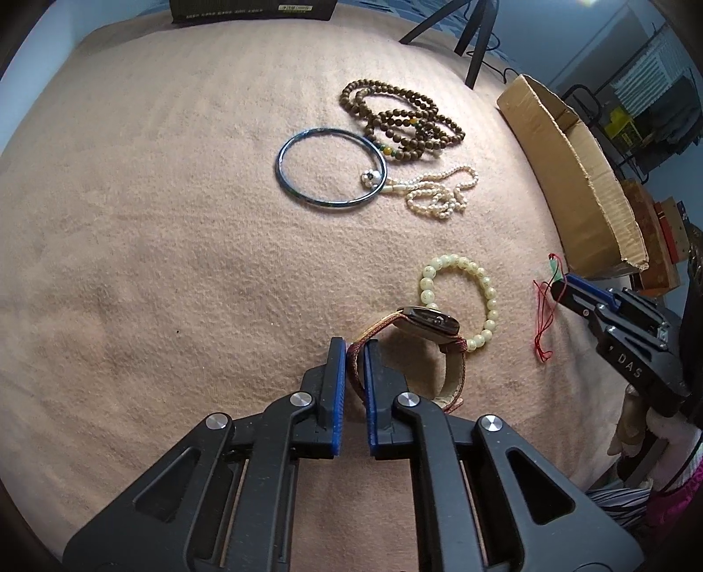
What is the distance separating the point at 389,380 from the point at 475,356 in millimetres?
89

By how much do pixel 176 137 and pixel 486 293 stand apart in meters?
0.237

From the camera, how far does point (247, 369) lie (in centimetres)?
11.6

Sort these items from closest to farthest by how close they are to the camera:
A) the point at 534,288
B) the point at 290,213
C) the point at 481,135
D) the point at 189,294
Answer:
the point at 189,294
the point at 290,213
the point at 534,288
the point at 481,135

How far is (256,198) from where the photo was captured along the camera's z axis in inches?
5.63

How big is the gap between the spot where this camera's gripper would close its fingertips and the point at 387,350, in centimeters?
1.9

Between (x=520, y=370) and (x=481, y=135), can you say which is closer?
(x=520, y=370)

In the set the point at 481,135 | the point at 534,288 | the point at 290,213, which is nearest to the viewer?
the point at 290,213

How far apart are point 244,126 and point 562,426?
1.137ft

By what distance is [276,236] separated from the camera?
13.9 centimetres

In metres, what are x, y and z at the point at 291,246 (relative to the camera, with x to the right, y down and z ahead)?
(-0.032, -0.016, 0.139)

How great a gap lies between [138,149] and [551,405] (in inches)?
14.41

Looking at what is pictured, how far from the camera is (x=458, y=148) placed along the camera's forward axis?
20.6 centimetres

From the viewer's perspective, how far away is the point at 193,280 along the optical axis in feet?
0.397

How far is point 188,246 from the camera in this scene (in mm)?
125

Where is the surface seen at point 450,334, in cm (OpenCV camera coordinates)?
(4.7, 2.7, 12.1)

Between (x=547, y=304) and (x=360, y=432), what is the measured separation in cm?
17.7

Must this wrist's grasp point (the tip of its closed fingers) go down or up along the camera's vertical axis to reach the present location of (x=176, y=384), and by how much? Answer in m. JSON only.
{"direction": "down", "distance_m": 0.018}

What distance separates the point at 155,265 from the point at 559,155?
33.7 cm

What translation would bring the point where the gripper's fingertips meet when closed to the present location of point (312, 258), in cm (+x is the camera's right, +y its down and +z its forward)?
(-2.1, -4.5, 1.0)

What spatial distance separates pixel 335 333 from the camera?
5.20 inches

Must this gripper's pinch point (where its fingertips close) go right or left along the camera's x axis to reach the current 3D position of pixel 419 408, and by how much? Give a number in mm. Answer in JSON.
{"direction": "right", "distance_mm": 20}

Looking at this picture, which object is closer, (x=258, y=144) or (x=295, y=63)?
(x=258, y=144)

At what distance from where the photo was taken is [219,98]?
0.523 ft

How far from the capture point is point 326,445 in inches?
2.42

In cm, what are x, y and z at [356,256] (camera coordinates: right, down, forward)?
(0.2, -1.1, 14.7)
